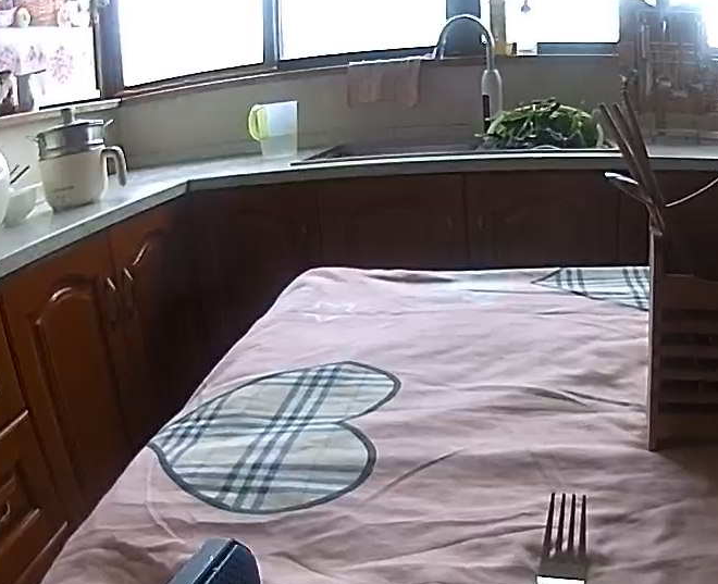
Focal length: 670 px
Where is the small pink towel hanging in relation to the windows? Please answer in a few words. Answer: Below the windows
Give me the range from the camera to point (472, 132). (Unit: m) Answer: 1.968 m.
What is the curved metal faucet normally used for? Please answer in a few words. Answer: Dispensing water
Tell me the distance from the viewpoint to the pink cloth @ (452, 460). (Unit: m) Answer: 0.398 m.
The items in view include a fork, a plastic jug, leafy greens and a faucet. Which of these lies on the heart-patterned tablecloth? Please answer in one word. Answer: Fork
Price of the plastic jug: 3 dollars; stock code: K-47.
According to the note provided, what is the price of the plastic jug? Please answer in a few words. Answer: 3 dollars
